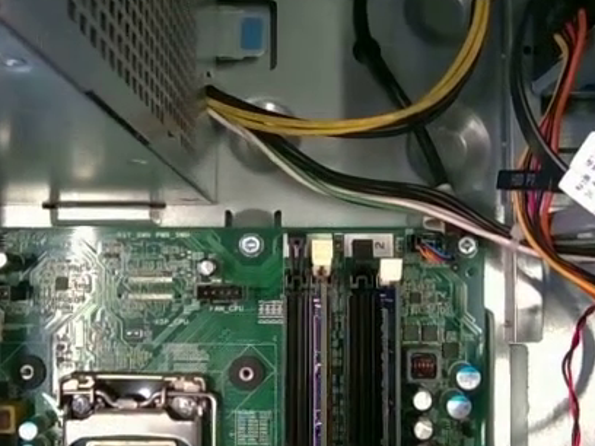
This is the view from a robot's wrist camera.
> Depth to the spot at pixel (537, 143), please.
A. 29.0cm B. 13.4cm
B.
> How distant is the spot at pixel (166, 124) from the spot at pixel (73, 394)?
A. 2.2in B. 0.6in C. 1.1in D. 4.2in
D.
